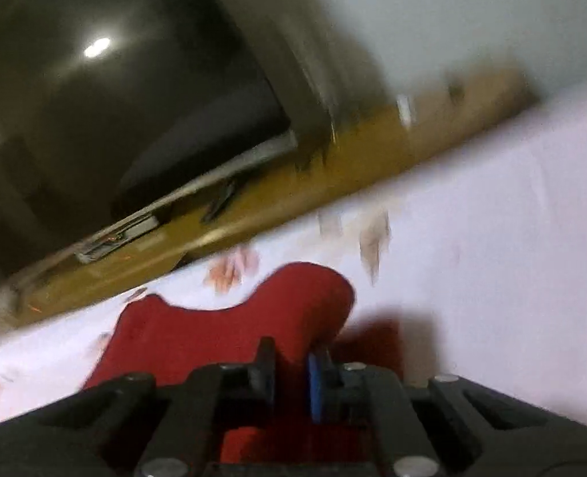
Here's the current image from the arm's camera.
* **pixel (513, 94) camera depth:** 699 millimeters
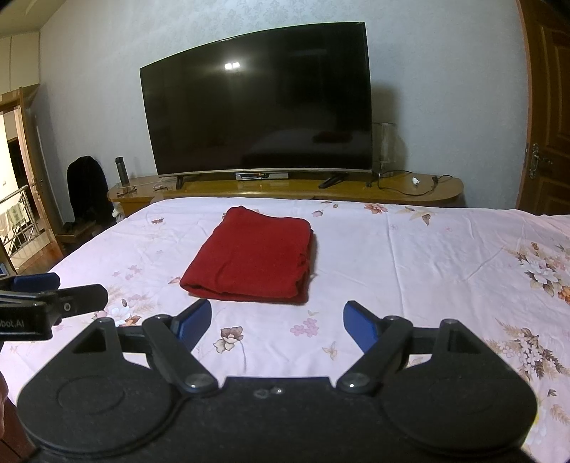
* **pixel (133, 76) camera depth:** 1385 millimeters
